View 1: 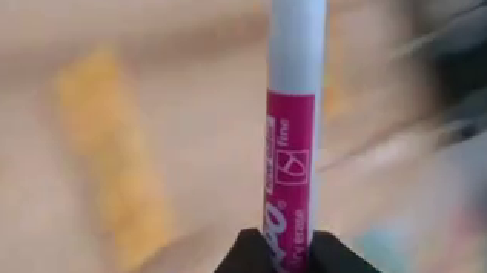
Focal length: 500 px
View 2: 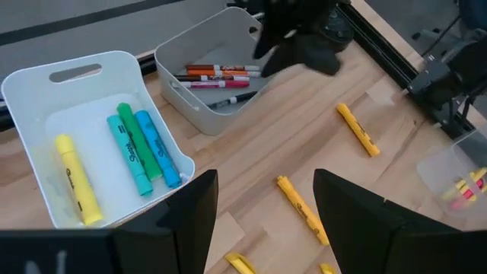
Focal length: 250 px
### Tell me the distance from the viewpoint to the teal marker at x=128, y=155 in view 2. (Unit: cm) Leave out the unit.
32

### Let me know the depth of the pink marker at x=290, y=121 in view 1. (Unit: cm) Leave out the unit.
9

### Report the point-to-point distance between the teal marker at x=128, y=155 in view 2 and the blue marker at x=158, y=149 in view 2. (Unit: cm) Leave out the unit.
4

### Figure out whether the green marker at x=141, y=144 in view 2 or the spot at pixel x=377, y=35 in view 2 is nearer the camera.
green marker at x=141, y=144 in view 2

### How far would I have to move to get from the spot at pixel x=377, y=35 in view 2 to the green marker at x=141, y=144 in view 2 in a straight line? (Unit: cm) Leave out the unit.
64

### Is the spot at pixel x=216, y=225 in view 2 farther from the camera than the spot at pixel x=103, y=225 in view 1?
yep

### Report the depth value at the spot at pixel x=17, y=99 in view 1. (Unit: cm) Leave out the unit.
28

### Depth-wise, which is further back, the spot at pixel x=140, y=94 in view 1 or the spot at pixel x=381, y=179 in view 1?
spot at pixel x=381, y=179 in view 1

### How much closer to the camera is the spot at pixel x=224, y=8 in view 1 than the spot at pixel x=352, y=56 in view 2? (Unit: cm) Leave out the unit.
19

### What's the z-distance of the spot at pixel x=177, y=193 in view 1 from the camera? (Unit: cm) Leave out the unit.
33

